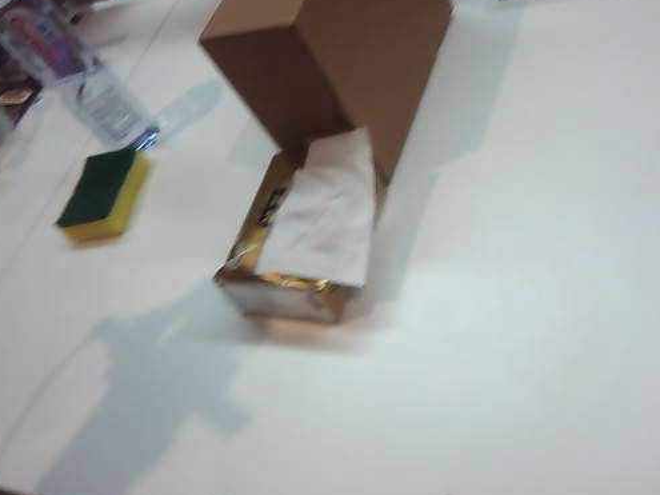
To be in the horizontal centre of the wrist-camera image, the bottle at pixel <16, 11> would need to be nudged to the right.
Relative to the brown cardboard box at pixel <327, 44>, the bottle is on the left in the image.
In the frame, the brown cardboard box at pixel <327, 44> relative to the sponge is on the right.
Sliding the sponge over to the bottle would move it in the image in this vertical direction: up.
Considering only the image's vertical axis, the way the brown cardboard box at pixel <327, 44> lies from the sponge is up.
